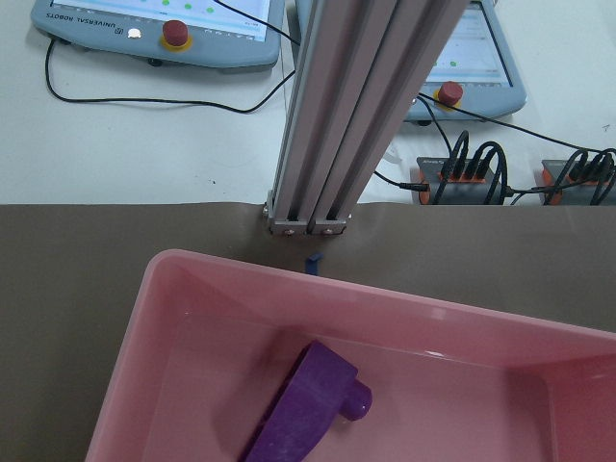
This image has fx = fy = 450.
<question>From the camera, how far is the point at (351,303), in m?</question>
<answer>The depth is 0.284 m.</answer>
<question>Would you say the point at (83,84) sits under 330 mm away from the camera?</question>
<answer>No</answer>
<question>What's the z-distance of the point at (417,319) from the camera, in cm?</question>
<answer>29.4 cm, roughly.</answer>
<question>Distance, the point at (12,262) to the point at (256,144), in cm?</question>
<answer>I get 29.5 cm.</answer>
